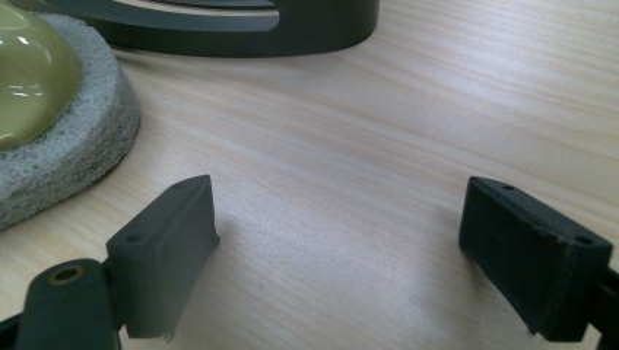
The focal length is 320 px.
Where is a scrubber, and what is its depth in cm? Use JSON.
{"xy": [50, 166], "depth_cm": 9.6}
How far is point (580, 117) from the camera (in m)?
0.13
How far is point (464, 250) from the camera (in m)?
0.10
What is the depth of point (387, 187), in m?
0.11
